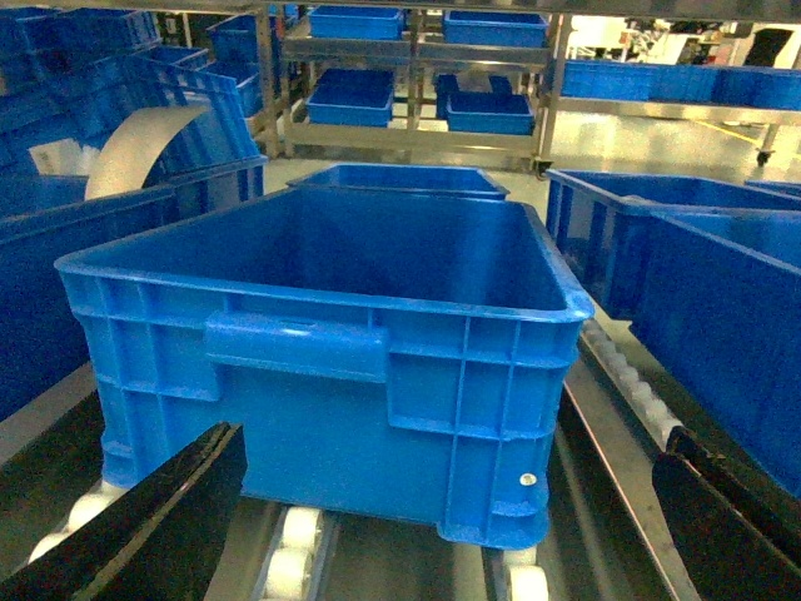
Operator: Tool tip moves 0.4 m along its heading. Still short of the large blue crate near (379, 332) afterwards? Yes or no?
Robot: no
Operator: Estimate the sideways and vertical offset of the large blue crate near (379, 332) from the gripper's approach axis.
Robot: Go 0.025 m to the left and 0.082 m down.
